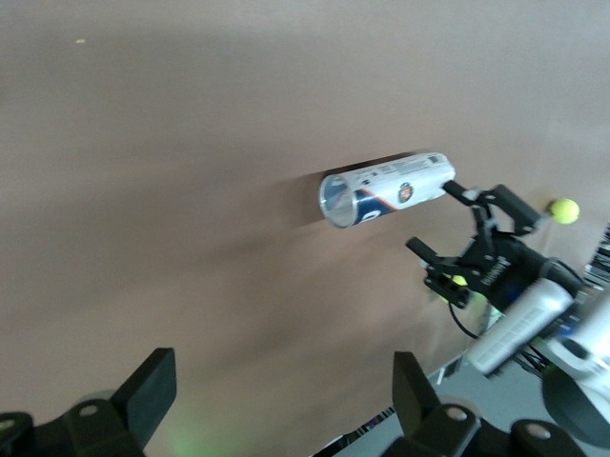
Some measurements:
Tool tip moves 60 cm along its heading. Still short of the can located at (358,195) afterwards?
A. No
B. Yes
A
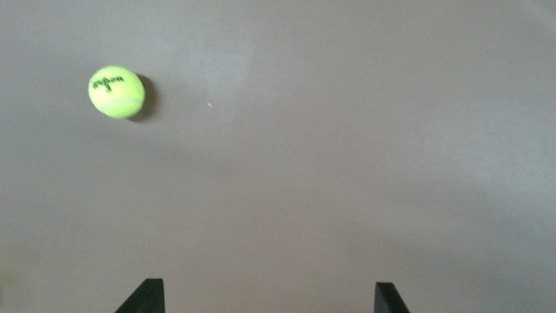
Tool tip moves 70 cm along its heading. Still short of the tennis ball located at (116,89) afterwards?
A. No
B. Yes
A
